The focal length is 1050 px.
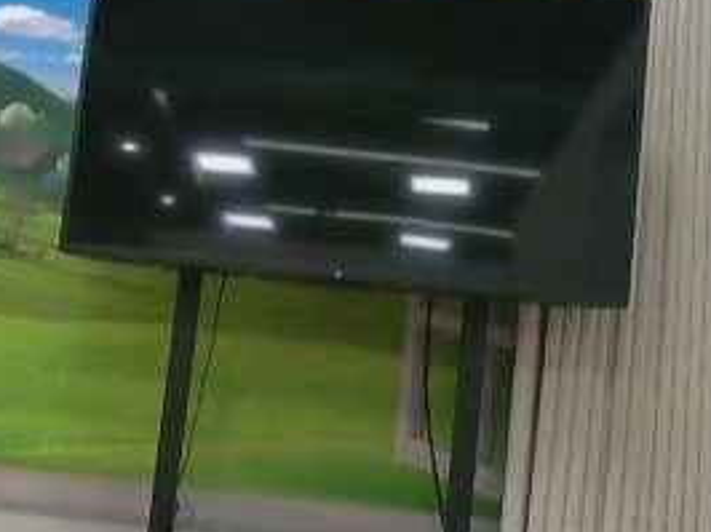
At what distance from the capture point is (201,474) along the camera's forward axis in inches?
76.09

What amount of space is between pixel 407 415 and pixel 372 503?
18.0 centimetres

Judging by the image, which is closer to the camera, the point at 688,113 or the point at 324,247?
the point at 324,247

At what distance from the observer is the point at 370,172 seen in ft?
5.978

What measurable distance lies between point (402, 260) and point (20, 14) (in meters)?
0.953

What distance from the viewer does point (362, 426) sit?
1.981 meters

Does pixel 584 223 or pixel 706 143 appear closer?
pixel 584 223

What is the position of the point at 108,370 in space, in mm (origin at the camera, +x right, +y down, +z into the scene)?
(-473, 199, 1962)

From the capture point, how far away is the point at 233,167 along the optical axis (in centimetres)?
180.8

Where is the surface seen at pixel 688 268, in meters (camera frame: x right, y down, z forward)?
(0.586, 0.011, 1.958)

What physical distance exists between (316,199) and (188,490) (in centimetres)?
59.8

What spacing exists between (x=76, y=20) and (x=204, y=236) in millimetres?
632

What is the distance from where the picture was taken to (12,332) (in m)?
1.962

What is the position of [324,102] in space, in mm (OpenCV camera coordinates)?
(-57, -274, 1843)

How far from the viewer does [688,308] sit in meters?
1.939

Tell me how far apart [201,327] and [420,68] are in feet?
2.025

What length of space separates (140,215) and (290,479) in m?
0.570

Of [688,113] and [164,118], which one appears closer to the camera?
[164,118]

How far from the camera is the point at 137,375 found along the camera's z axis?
1.964 meters

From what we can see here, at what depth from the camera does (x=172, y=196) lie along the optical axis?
179.1cm

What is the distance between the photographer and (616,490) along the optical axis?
6.074 ft
